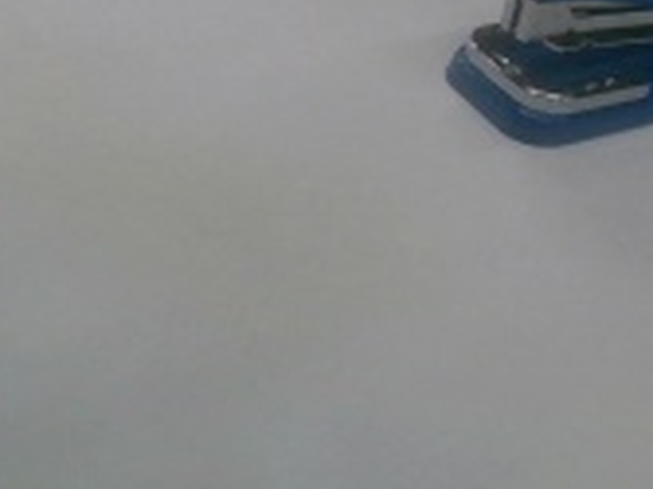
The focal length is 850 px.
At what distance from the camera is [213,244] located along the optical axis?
23.2 centimetres

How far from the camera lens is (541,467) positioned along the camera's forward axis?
189 mm

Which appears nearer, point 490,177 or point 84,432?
point 84,432

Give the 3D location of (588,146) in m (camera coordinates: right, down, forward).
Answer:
(0.087, -0.033, 0.288)

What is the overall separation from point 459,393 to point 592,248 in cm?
7.1

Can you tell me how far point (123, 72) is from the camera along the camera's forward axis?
0.963 ft

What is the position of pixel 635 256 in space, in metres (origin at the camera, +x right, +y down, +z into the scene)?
(0.087, 0.003, 0.247)

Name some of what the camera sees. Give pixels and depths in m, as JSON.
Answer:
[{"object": "stapler", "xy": [623, 33], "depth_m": 0.296}]

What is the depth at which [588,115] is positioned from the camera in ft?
0.937

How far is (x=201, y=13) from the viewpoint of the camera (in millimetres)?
332

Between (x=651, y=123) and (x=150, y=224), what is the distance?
0.179 meters

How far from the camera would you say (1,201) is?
0.775ft

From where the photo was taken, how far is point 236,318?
21.3cm

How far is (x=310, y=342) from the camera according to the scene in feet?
0.687

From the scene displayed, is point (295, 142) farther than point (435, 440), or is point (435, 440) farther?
point (295, 142)

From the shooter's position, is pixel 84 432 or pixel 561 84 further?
pixel 561 84

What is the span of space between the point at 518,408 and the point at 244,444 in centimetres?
6.4

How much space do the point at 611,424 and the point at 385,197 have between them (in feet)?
0.300
